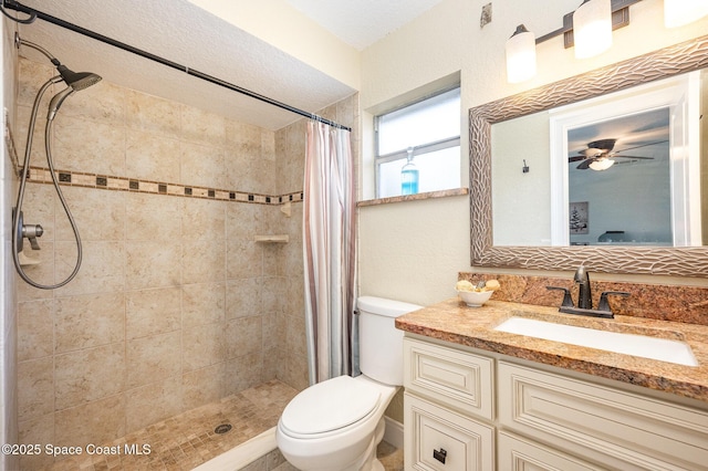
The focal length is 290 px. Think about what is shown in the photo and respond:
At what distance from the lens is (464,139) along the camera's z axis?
1466mm

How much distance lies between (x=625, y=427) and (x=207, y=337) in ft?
7.36

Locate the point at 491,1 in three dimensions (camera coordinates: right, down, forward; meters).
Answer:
(0.65, -1.10, 1.36)

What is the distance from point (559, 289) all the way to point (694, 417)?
567 mm

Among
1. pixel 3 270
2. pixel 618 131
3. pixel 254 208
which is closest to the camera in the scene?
pixel 3 270

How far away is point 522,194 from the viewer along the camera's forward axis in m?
1.28

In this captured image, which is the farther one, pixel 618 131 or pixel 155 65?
pixel 155 65

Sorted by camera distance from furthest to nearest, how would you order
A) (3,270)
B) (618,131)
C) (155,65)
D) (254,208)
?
1. (254,208)
2. (155,65)
3. (618,131)
4. (3,270)

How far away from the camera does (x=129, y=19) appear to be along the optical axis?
1.28m

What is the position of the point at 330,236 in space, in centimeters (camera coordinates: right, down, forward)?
(-14, 0, 176)

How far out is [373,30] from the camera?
1750 mm

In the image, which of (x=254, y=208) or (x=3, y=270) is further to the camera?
(x=254, y=208)

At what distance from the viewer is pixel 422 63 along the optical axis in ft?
5.37

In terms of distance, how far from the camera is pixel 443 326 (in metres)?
0.95

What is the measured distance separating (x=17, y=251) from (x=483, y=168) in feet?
6.67

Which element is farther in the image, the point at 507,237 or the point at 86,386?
the point at 86,386

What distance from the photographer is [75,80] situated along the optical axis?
1.20 m

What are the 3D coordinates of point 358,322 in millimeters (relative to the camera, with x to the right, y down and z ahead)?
(30, 515, 1725)

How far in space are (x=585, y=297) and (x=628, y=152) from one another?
0.55m

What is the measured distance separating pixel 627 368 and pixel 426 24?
69.2 inches

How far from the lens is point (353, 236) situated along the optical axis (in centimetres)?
186

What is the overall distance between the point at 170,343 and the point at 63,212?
3.24ft

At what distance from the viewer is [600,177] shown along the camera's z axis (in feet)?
3.61
